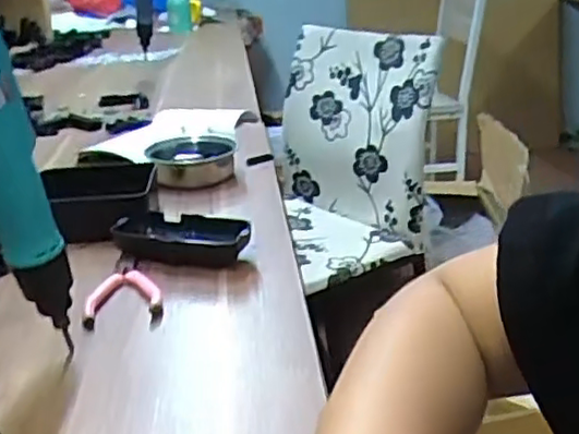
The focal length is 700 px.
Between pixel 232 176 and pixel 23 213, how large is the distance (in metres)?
0.376

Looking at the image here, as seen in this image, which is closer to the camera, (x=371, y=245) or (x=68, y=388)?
(x=68, y=388)

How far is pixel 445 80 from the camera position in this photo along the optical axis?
7.471ft

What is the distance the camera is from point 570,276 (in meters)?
0.271

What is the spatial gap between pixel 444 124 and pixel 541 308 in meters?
2.246

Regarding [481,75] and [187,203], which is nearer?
[187,203]

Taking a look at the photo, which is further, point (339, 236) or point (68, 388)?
point (339, 236)

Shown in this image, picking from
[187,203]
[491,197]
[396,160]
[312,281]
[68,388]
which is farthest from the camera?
[491,197]

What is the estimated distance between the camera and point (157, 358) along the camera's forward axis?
0.454 m

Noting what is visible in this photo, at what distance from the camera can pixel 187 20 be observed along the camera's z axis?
244.6 cm

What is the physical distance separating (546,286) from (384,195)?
44.26 inches

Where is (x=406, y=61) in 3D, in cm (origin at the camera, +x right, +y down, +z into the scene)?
(22.5, -30.0, 134.6)

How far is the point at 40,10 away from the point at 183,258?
1.634 m

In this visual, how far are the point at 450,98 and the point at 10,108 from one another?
7.042 feet

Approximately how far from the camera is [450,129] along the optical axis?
8.237 feet

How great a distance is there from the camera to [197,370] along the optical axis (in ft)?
1.442

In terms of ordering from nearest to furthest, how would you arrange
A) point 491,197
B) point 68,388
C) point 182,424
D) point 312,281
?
point 182,424
point 68,388
point 312,281
point 491,197

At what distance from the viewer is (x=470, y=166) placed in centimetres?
252.3

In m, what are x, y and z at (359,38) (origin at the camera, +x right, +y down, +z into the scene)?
(0.141, -0.359, 1.409)

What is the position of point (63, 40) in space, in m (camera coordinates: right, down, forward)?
(-0.557, -0.435, 1.761)

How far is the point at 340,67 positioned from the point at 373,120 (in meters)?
0.147

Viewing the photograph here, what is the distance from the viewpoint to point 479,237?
64.06 inches

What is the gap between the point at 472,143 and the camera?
2.550 meters
